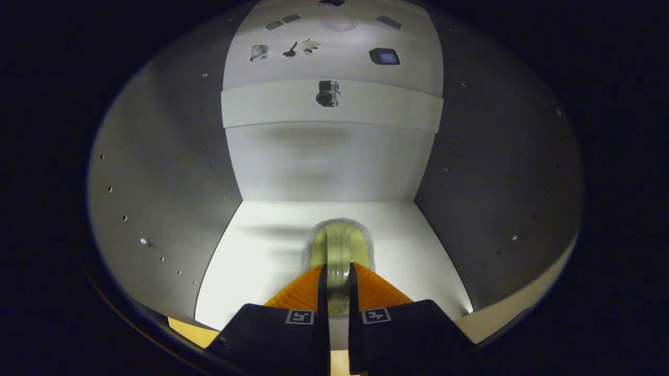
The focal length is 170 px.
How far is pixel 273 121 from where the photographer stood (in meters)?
0.21

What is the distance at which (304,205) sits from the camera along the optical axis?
0.974ft

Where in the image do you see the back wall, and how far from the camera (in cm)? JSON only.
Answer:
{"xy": [329, 162], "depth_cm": 26.1}

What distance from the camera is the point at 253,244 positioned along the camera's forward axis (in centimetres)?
21.2

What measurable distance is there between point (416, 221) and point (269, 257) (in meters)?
0.24

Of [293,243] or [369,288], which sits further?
[293,243]

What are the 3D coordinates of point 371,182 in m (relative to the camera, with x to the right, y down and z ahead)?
(0.056, -0.024, 0.291)

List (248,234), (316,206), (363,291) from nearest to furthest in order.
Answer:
(363,291) → (248,234) → (316,206)

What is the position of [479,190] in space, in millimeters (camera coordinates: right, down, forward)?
(173, -6, 159)

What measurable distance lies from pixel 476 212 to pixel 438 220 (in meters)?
0.09

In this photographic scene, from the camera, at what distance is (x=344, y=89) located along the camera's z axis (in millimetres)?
193

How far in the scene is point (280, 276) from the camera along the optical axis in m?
0.17

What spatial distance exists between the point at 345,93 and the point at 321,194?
19.2 cm

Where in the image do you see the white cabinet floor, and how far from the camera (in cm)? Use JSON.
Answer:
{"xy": [262, 250], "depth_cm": 20.4}

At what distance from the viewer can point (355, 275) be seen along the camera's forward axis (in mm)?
121

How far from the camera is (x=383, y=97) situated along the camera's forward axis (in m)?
0.20

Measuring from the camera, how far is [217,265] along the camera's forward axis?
167 mm

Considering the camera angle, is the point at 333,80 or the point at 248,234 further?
the point at 248,234

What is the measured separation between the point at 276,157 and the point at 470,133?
285 mm
